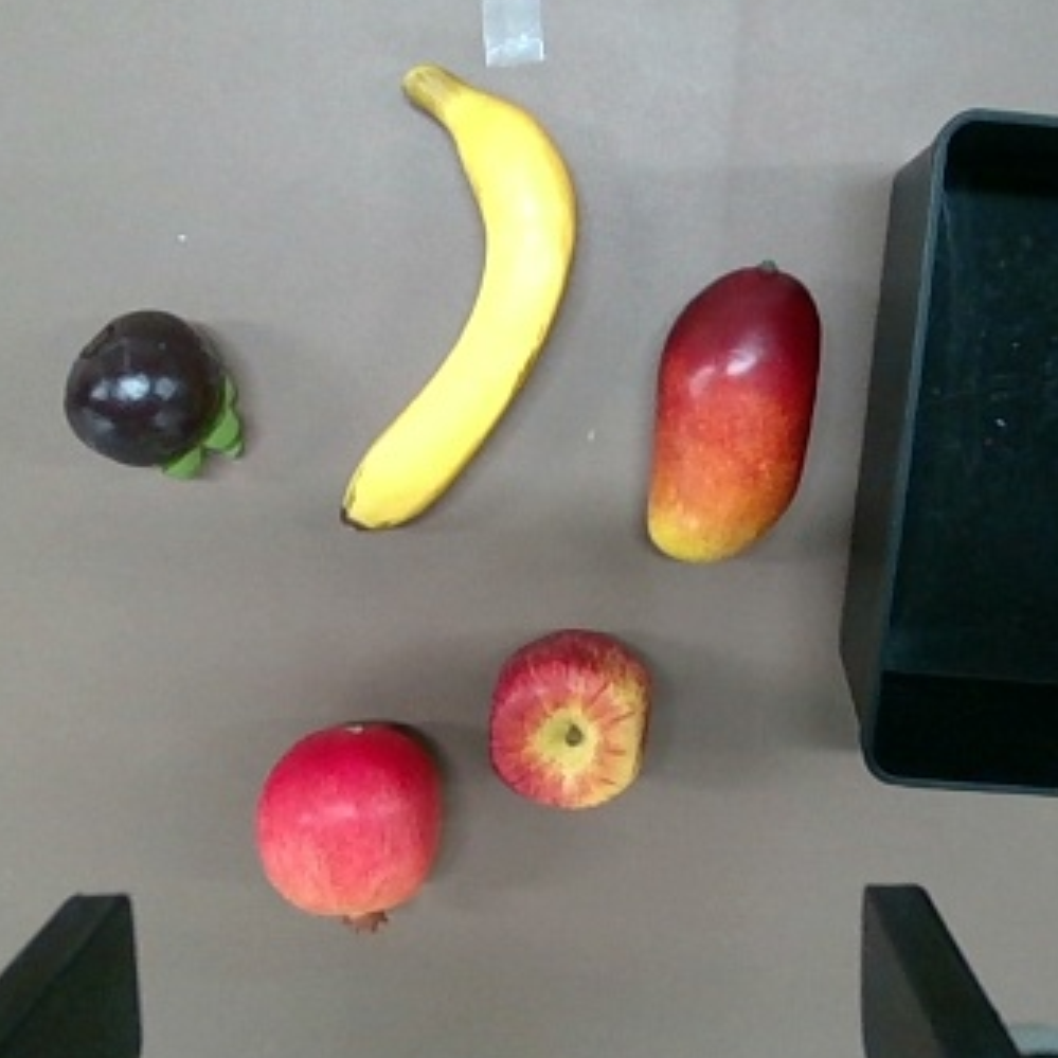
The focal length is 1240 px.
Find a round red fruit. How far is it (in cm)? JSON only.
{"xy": [347, 821], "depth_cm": 48.9}
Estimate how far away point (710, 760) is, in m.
0.55
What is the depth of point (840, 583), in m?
0.54
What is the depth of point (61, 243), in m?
0.52
